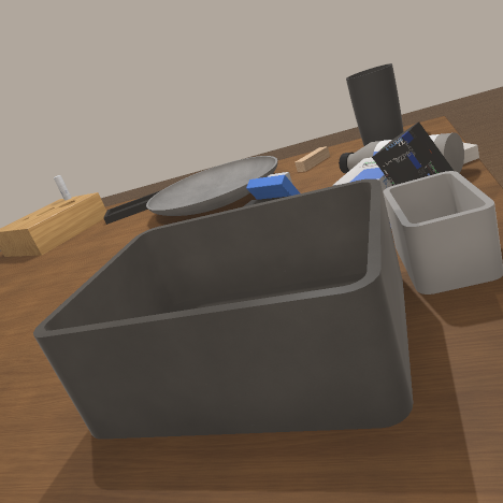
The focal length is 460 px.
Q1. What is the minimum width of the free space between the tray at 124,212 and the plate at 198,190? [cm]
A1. 3 cm

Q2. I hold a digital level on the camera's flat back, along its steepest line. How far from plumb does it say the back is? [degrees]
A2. 22 degrees

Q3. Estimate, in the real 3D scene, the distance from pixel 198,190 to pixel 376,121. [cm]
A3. 36 cm

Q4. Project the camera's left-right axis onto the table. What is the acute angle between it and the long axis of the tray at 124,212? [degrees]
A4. 11 degrees

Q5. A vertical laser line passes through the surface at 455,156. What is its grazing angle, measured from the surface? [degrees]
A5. 0 degrees

